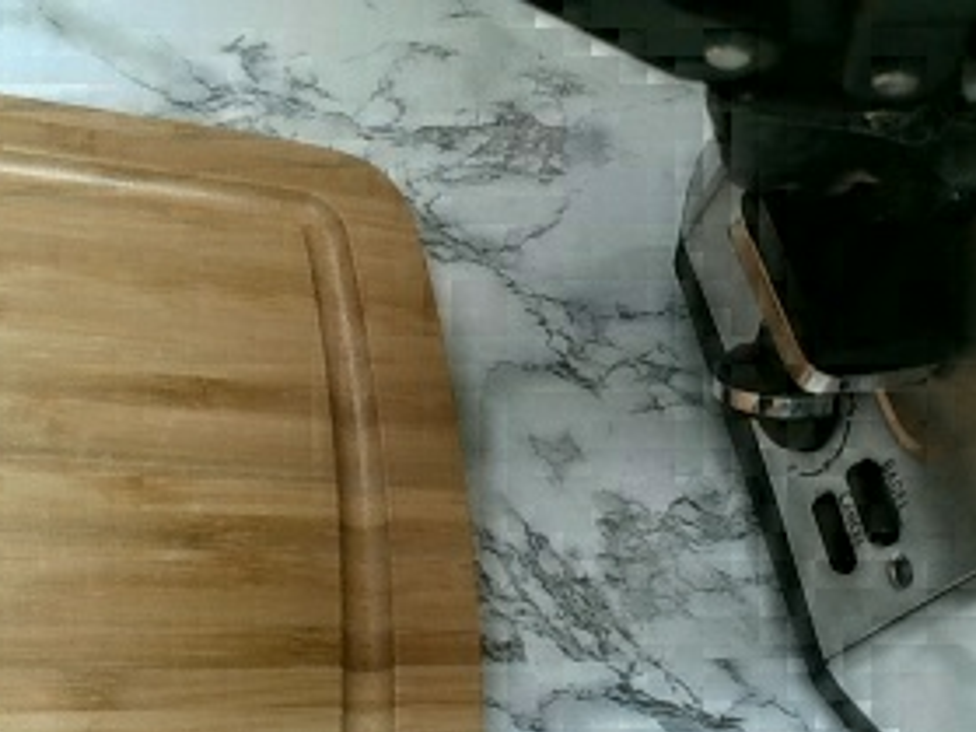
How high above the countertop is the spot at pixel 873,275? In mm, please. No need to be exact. 99
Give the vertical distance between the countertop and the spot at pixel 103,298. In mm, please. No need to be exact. 20
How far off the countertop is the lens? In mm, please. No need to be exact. 224
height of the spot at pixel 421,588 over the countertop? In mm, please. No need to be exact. 20
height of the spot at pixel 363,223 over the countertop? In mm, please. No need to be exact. 20
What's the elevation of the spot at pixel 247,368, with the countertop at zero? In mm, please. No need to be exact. 20
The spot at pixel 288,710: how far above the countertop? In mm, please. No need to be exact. 20
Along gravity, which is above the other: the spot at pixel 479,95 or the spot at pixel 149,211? spot at pixel 149,211
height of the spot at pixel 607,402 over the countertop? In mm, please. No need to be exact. 0
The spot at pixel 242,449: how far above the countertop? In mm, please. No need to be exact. 20
